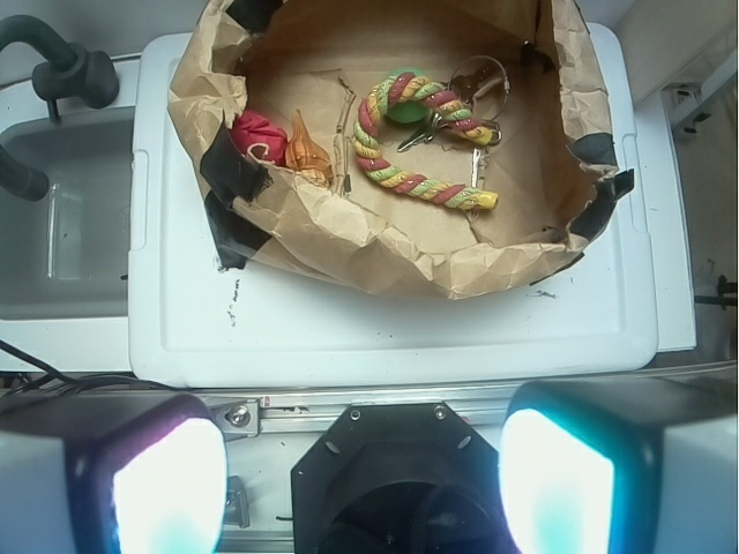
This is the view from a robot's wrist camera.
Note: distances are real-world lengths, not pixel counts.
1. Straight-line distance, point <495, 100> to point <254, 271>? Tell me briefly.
Roughly 23.9 centimeters in a straight line.
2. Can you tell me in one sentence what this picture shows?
A robot gripper's view looks down on a crumpled brown paper bag, patched with black tape and holding a colourful twisted rope, keys on a ring and a few other small items, on a white plastic surface beside a grey sink.
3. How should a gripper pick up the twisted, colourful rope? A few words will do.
Pinch it across its thickness.
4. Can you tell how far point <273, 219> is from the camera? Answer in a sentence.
I'd estimate 20.9 centimeters.
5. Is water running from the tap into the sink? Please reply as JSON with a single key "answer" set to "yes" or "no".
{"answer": "no"}
